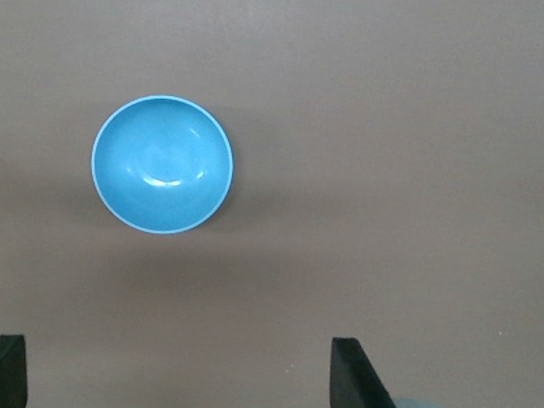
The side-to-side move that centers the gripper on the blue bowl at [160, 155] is 1.8 inches left.
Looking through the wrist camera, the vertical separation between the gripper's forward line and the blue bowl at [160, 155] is 1.1 inches up.
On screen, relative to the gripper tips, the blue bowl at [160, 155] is higher.
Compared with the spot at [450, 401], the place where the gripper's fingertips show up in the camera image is higher.
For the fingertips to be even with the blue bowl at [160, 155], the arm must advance 14.8 inches.
